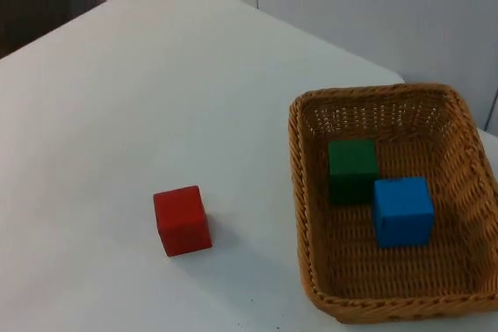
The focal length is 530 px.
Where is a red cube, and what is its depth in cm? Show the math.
Pixel: (182, 226)
Endpoints: (174, 190), (188, 252)
Apparent span = sqrt((188 - 174)^2 + (252 - 190)^2) = 64 px
Actual span: about 6.6 cm
Distance = focal length * actual span / apparent span = 530 * 6.6 / 64 = 54.7 cm
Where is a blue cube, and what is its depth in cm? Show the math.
Pixel: (402, 205)
Endpoints: (401, 179), (405, 245)
Apparent span = sqrt((405 - 401)^2 + (245 - 179)^2) = 66 px
Actual span: about 6.7 cm
Distance = focal length * actual span / apparent span = 530 * 6.7 / 66 = 53.8 cm
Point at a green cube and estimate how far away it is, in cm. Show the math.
Pixel: (354, 169)
Endpoints: (353, 139), (355, 204)
Apparent span = sqrt((355 - 353)^2 + (204 - 139)^2) = 65 px
Actual span: about 6.9 cm
Distance = focal length * actual span / apparent span = 530 * 6.9 / 65 = 56.3 cm
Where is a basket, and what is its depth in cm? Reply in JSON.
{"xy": [471, 270], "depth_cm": 52.4}
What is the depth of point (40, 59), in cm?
79.5
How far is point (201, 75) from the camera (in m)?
0.756
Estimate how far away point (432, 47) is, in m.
0.672
